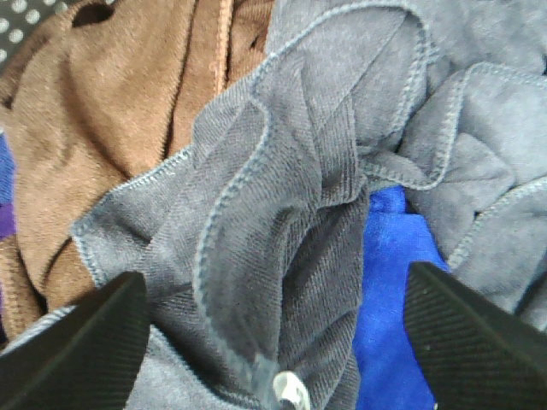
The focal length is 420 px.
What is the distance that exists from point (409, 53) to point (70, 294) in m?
0.173

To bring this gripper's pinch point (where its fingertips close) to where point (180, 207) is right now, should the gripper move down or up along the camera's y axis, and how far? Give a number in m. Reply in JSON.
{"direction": "up", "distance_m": 0.023}

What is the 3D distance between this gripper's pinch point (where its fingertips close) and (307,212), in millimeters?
50

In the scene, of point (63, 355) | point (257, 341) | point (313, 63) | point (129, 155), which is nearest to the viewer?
point (63, 355)

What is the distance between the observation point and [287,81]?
15.6cm

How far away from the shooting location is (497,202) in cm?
20.0

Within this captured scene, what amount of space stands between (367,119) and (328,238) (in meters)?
0.053

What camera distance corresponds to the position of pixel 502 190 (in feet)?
0.644

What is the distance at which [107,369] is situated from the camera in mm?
94

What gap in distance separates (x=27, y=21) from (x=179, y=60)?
60 mm

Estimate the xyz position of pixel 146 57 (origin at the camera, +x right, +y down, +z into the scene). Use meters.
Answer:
(-0.052, -0.054, 0.178)

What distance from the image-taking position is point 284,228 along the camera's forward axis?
15.7 centimetres

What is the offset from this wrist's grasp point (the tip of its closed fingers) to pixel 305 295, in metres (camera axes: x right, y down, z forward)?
(0.013, 0.011, 0.044)

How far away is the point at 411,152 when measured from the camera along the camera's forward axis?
0.199m

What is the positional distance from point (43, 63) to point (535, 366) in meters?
0.182

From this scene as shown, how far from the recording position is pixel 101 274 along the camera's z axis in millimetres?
181

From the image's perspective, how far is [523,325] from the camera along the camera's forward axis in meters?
0.084

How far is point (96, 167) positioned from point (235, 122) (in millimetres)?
61

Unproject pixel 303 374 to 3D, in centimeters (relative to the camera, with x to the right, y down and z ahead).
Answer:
(1.2, 7.3, 16.4)

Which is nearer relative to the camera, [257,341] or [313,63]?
[257,341]

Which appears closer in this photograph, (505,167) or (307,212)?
(307,212)

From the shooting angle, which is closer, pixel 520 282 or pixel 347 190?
pixel 347 190

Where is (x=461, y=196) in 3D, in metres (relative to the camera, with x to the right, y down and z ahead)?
(0.086, 0.004, 0.194)

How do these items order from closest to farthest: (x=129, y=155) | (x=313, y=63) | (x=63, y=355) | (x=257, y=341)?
(x=63, y=355) < (x=257, y=341) < (x=313, y=63) < (x=129, y=155)

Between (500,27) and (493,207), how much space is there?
0.276ft

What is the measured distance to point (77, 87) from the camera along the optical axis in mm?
177

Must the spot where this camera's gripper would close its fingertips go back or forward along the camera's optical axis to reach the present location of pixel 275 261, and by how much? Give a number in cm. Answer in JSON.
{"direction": "forward", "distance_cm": 3.3}
